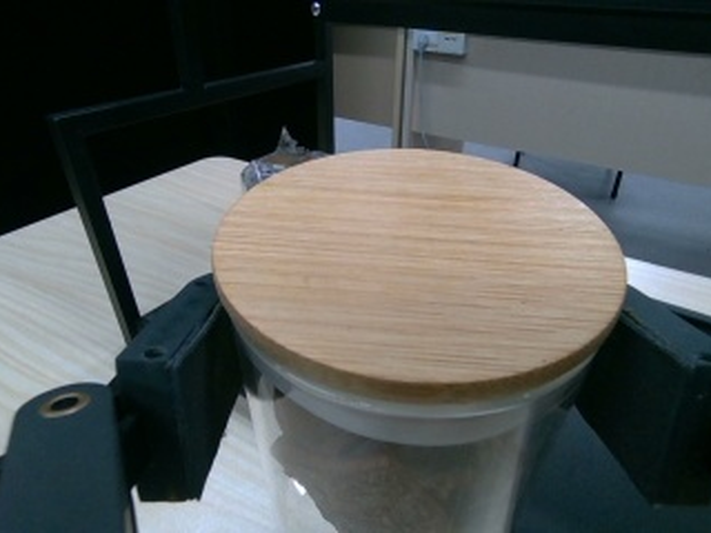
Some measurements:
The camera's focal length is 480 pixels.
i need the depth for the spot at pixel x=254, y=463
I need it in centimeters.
22.7
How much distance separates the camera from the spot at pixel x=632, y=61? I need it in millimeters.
1270
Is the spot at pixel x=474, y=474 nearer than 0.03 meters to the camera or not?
no
